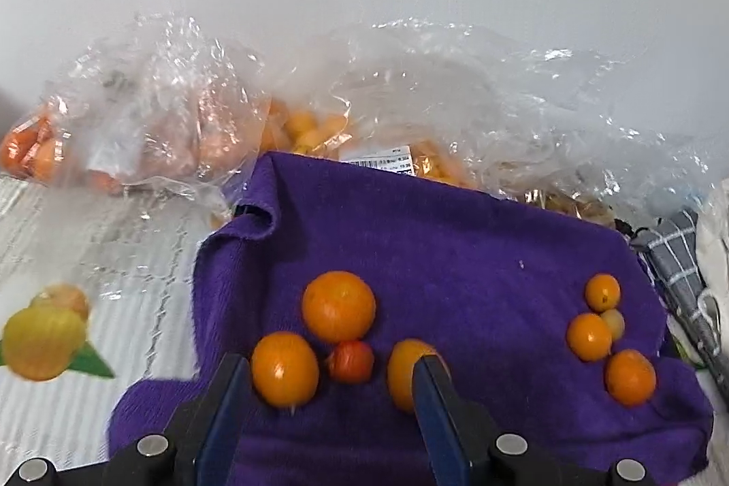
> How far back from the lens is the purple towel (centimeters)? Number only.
29.2
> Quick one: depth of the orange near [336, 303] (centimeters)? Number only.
21.5
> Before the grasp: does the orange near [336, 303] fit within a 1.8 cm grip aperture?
No.
